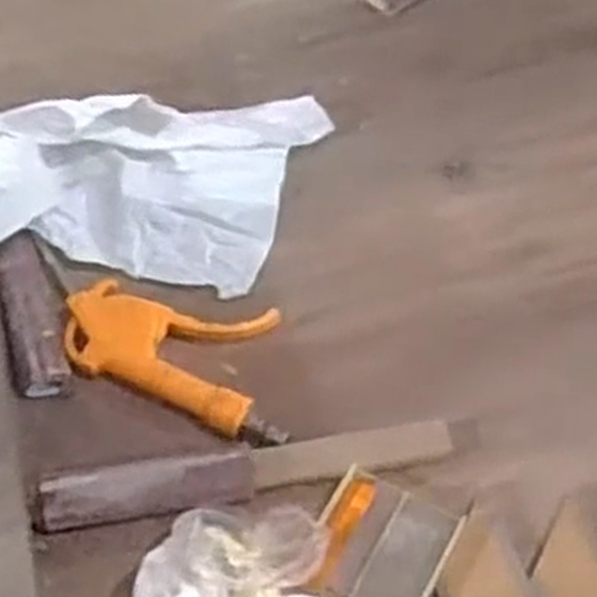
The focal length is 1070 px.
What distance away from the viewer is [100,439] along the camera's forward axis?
0.606 metres

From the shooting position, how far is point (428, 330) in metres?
0.656

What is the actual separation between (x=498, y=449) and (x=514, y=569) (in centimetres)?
7.7

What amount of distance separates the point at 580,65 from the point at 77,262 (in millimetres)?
374

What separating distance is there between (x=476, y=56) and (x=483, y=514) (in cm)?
34.2

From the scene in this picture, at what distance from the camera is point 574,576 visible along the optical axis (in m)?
0.557

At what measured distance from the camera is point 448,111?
74.3 centimetres

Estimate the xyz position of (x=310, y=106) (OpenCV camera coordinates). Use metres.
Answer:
(0.008, -0.128, 0.715)

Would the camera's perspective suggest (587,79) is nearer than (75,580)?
No

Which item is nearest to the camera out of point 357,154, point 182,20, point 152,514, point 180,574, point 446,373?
point 180,574

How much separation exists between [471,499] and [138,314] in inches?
8.71

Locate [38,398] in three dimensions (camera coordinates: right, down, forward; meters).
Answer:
(-0.152, 0.058, 0.616)

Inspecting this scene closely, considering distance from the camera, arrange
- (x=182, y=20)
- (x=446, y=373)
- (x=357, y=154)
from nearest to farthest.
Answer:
(x=446, y=373) → (x=357, y=154) → (x=182, y=20)

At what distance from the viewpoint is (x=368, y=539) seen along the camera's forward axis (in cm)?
56.0

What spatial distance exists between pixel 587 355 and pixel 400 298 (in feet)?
0.378

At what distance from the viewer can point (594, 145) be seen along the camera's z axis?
733mm

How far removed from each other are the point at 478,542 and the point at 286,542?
100 mm

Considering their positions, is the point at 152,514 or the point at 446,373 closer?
the point at 152,514

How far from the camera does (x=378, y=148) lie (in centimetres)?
73.0

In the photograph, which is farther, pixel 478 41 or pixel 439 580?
pixel 478 41

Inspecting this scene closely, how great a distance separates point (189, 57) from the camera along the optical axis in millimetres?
782

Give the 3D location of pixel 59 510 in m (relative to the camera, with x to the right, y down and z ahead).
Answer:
(-0.129, 0.115, 0.571)

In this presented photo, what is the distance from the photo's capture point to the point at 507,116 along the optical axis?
74.1 cm
